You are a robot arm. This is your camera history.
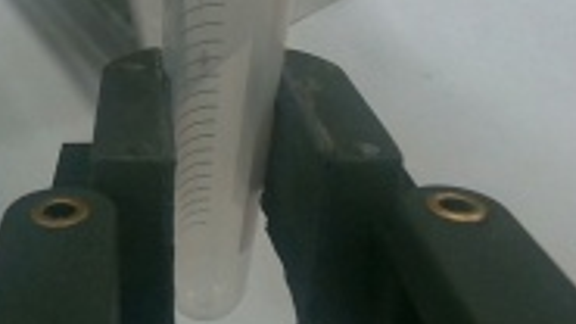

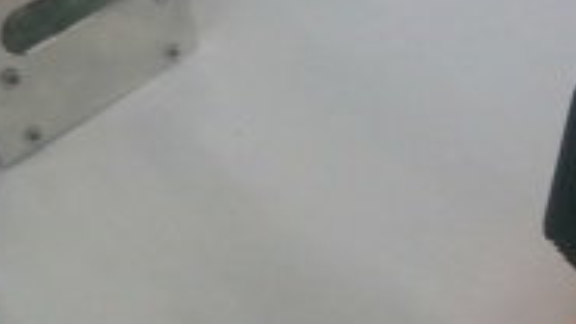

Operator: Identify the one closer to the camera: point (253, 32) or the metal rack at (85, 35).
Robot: metal rack at (85, 35)
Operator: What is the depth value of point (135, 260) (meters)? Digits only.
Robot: 0.229
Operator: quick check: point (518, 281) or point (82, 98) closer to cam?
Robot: point (518, 281)
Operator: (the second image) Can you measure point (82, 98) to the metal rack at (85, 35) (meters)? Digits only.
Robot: 0.028
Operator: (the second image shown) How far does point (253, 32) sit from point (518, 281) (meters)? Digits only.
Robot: 0.151
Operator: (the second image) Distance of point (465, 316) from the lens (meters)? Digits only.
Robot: 0.215
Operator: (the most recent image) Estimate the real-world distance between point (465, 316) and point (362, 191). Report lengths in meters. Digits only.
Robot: 0.053
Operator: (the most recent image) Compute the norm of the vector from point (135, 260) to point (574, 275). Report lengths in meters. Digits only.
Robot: 0.136
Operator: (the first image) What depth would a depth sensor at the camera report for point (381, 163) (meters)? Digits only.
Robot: 0.079
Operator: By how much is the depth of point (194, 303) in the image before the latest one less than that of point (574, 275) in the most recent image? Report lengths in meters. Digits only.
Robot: 0.111
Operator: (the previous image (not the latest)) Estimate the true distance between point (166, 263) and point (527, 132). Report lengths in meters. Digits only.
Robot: 0.172
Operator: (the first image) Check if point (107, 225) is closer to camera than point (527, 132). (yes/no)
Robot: yes
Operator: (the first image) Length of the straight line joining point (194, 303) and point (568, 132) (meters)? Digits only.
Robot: 0.154
